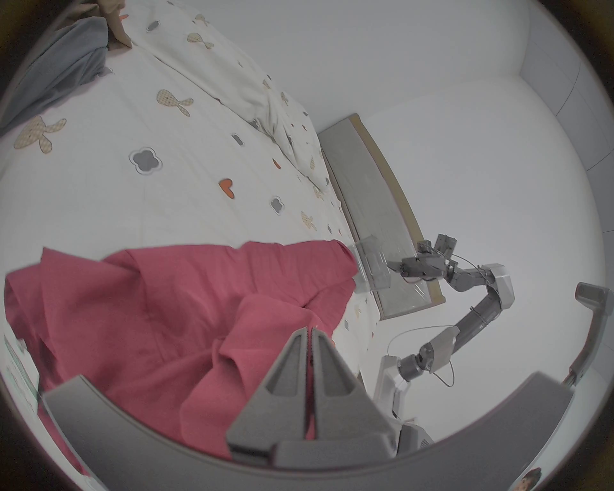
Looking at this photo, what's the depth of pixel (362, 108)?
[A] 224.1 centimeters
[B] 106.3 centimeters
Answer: B
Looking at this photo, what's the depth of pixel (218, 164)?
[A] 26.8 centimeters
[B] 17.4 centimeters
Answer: A
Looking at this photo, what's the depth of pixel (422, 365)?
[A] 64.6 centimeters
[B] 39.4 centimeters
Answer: B
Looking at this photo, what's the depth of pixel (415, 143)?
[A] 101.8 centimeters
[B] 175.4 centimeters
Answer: A
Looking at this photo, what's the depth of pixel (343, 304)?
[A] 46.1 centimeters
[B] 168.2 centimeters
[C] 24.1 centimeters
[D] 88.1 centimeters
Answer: A
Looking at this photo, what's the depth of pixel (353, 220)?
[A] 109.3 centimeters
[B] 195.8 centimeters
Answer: A
